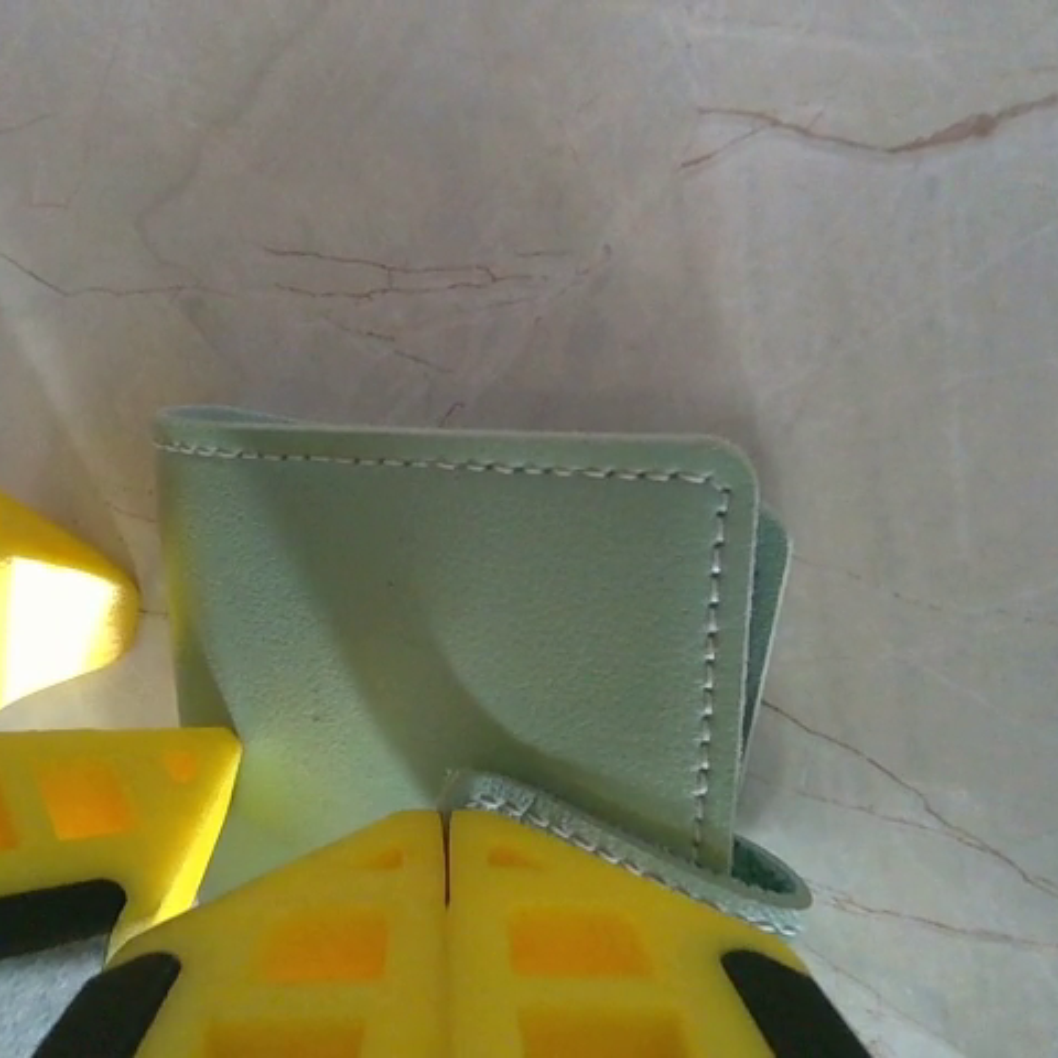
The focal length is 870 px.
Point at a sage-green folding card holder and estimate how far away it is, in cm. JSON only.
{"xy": [406, 607], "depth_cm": 9.6}
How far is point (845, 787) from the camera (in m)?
0.10
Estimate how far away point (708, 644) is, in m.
0.08
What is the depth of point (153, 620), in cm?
13.7
